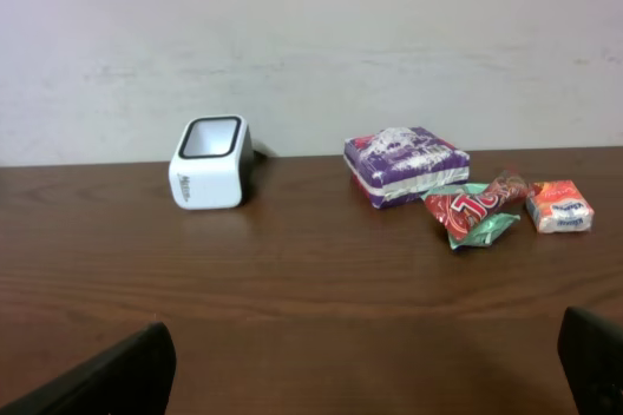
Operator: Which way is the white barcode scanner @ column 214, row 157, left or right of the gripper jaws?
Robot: left
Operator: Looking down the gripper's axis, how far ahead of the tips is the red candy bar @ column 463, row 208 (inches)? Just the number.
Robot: 9.7
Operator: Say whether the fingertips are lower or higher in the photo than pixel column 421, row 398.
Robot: higher
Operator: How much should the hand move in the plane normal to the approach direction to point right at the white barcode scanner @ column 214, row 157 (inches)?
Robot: 7.1 left, 2.6 down
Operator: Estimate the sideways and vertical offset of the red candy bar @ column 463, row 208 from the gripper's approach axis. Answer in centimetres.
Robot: 9.5 right, 7.1 down
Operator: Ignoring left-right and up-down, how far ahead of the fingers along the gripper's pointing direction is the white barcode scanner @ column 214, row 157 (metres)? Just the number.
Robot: 0.388
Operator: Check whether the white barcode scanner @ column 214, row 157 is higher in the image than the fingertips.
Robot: yes
